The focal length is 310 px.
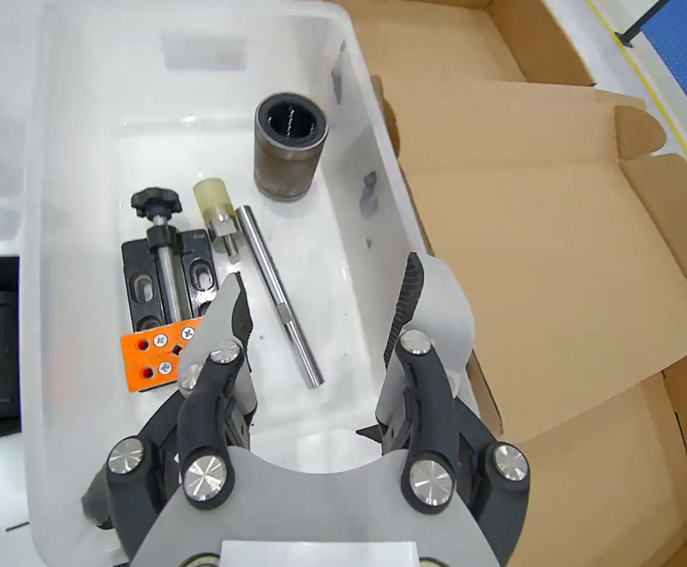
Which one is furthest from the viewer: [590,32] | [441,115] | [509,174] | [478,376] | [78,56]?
[590,32]

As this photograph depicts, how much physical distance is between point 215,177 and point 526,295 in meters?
0.27

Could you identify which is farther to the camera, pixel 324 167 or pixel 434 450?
pixel 324 167

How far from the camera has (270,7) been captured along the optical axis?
194 millimetres

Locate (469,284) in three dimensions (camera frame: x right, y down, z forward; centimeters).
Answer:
(9.1, 0.1, 23.2)

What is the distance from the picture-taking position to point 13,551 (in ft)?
1.39

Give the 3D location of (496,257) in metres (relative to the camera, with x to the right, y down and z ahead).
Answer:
(0.120, -0.020, 0.247)

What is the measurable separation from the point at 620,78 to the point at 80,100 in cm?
292.7

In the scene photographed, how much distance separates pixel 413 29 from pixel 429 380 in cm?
46.1

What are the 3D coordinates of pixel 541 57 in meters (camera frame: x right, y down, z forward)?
(0.258, -0.293, 0.376)

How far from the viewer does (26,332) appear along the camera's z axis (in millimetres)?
124

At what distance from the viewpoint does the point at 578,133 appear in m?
0.32

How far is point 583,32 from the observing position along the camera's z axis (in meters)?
1.93

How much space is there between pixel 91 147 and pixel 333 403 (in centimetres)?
26.3

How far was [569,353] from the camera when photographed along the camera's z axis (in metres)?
0.23

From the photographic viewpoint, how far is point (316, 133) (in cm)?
20.3

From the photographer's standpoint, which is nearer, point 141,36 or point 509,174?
point 141,36

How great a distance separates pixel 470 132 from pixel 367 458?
0.28 meters

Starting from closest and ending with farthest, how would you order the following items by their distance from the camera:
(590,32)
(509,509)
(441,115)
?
(509,509) → (441,115) → (590,32)

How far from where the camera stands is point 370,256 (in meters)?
0.22

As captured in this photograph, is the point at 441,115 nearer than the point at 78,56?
No

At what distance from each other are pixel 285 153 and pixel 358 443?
0.21 meters

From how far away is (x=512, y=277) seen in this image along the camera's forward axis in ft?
0.80
